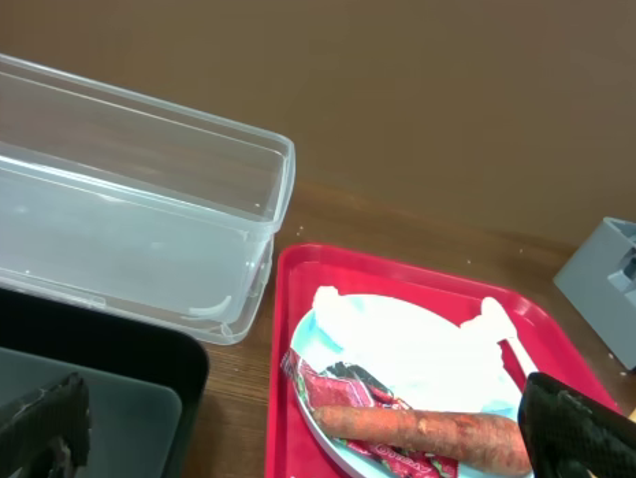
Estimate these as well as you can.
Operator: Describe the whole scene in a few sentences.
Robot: A wooden table holds a red tray with a plate of mixed items, including a carrot, a white plastic utensil, crumpled white material and some red wrappers. To the left are a clear plastic container and a black bin, and a grey box-like object sits at the right edge. Dark gripper fingers show at the lower corners of the view.
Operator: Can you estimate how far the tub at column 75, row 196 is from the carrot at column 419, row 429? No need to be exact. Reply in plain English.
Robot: roughly 256 millimeters
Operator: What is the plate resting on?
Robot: A red tray
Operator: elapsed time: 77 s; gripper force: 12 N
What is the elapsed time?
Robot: 77 s
